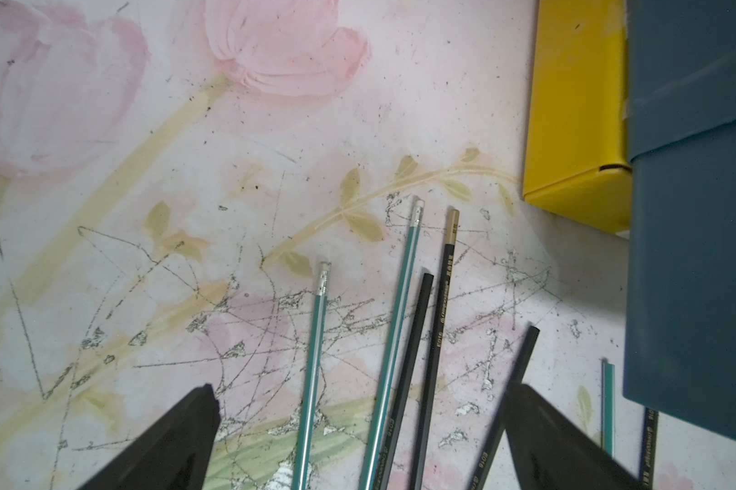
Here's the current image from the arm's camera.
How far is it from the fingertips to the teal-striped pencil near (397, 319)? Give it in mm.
108
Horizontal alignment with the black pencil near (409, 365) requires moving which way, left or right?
right
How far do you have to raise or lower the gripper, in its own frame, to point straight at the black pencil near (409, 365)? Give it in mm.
down by 72
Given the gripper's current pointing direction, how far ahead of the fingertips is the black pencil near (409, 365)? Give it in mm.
76
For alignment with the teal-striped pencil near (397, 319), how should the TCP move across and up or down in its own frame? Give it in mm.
right by 24, down by 50
